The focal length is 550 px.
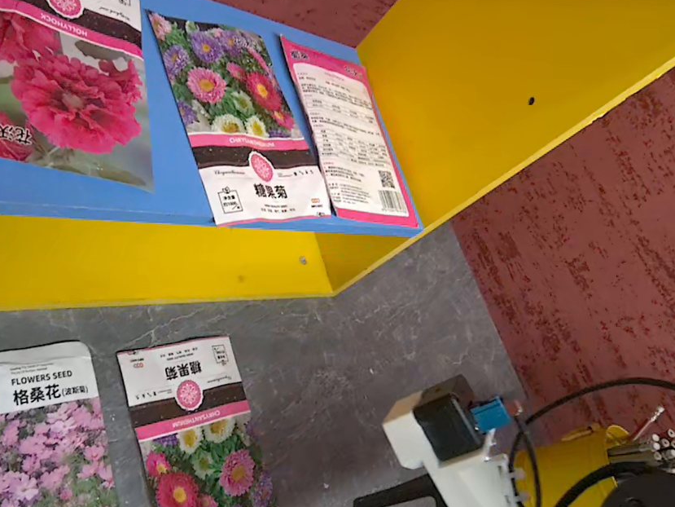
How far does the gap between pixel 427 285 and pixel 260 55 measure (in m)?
0.384

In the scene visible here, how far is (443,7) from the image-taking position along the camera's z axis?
0.512 meters

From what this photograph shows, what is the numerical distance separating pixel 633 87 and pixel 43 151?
15.09 inches

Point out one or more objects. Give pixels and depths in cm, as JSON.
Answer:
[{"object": "hollyhock bag", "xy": [60, 62], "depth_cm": 32.9}]

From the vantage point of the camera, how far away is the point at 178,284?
48.0cm

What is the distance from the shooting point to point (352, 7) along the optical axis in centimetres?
81.0

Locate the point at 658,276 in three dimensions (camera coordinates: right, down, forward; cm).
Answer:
(38.2, 2.9, 73.4)

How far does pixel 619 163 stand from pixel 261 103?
517 millimetres

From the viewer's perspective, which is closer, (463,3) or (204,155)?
(204,155)

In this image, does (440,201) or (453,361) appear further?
(453,361)

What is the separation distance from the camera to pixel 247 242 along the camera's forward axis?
55.2 centimetres

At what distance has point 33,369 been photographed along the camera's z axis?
14.49 inches

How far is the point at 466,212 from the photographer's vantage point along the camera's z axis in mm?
906

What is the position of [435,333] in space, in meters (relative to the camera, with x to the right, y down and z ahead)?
(0.115, 0.095, 0.709)

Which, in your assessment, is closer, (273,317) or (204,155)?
(204,155)

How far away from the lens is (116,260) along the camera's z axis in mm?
448

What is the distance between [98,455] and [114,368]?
6.7cm

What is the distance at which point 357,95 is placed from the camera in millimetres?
538
